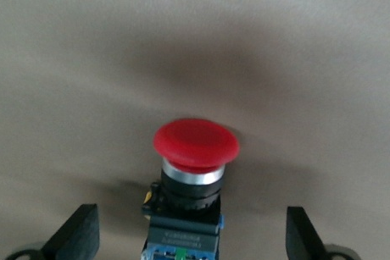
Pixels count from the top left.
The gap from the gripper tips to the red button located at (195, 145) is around 0.043 meters.
